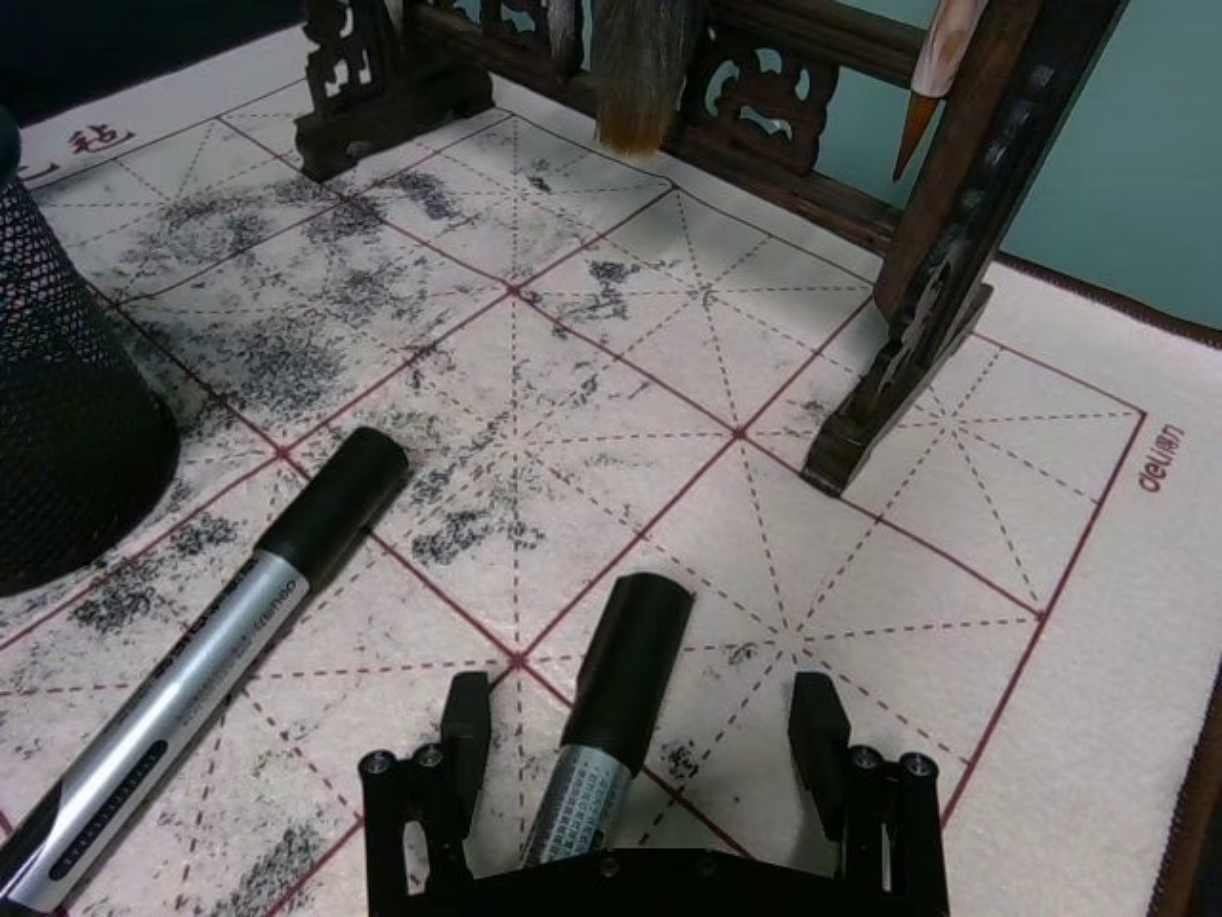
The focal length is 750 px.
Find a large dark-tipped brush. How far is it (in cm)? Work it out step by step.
Pixel: (642, 42)
Edge pixels: (594, 78), (684, 78)
Size in the image = 684 − 594 = 90 px
True size ≈ 2.5 cm
Distance from the camera = focal length × true size ÷ size in the image = 750 × 2.5 ÷ 90 = 20.8 cm
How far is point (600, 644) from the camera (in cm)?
17.3
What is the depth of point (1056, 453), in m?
0.232
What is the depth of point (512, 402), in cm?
23.7
